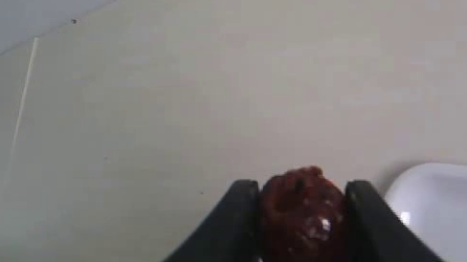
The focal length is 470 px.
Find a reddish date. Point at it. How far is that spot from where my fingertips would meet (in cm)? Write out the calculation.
Where the fingertips would meet: pixel (298, 208), depth ≈ 12.0 cm
Reddish date: pixel (303, 222), depth ≈ 9.9 cm
Forward = object depth - fingertip depth = 9.9 - 12.0 = -2.1 cm
Right of the fingertips ≈ 0.1 cm
Down from the fingertips ≈ -0.3 cm
Distance = √(forward² + right² + down²) = √((-2.1)² + 0.1² + (-0.3)²) = 2.1 cm
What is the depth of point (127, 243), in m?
0.438
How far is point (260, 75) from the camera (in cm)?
37.3
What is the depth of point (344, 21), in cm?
32.9
